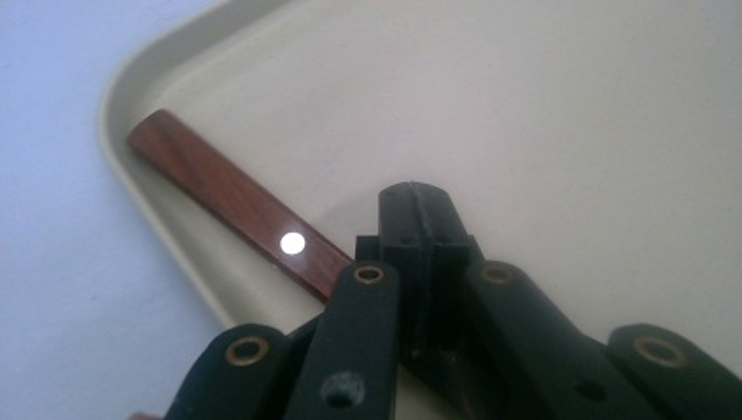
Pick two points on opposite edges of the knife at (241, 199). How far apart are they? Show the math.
Physical span ~ 1.4 cm
Opposite edges: (224, 222), (255, 182)
Span in the image = sqrt((255 - 224)**2 + (222 - 182)**2) = 51 px
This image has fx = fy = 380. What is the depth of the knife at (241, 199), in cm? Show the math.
Distance = focal length * physical span / span in the image = 380 * 1.4 / 51 = 10.4 cm
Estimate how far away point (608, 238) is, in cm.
11.6
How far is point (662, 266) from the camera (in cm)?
11.3
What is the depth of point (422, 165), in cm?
12.2
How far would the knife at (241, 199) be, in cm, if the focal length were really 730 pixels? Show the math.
Distance = focal length * physical span / span in the image = 730 * 1.4 / 51 = 20.0 cm
